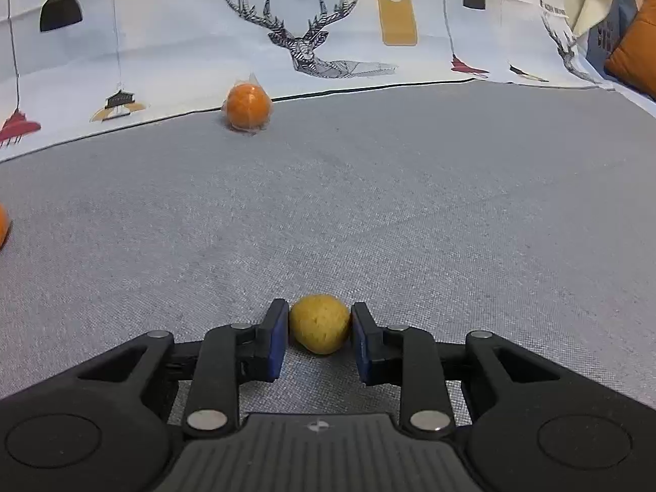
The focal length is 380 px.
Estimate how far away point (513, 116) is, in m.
0.369
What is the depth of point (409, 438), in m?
0.053
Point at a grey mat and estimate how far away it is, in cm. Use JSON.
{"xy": [424, 212], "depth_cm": 22.3}
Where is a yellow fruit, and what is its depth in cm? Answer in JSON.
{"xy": [320, 323], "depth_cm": 12.7}
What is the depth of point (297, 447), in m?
0.051
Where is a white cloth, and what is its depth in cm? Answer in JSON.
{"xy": [171, 34], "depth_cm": 37.9}
